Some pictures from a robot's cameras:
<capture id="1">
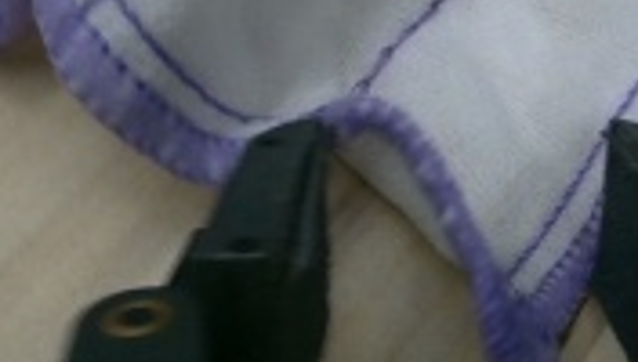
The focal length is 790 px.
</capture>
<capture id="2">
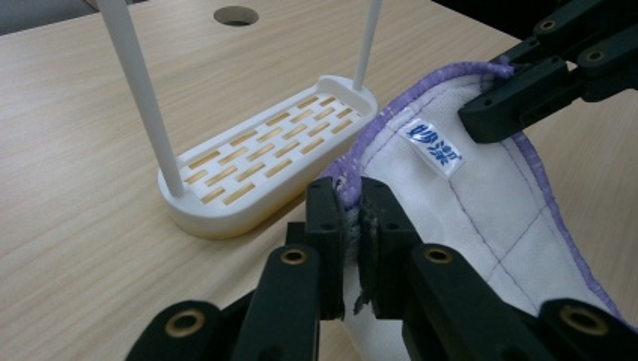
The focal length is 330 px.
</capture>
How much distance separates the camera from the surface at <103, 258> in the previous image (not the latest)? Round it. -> 11 centimetres
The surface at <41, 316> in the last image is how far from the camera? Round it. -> 15 centimetres
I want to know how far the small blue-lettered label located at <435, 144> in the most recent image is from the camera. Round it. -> 12 centimetres
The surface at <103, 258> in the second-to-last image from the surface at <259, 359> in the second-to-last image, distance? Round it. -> 5 centimetres
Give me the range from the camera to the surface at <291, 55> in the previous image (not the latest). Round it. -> 10 centimetres
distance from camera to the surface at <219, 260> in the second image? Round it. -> 18 centimetres
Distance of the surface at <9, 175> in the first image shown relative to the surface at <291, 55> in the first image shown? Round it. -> 5 centimetres
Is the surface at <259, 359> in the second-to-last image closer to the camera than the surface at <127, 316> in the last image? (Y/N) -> Y
